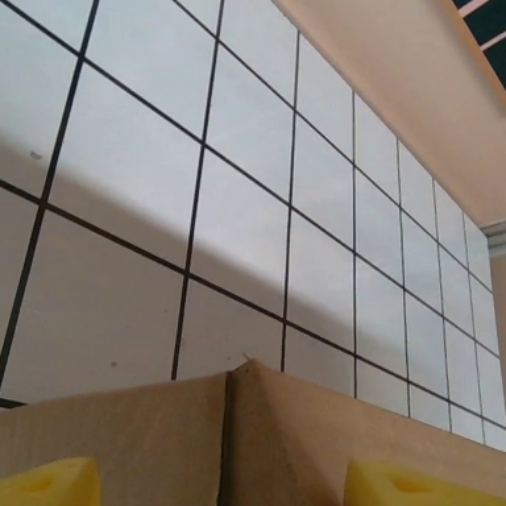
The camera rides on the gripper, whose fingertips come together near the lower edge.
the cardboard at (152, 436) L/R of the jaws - left
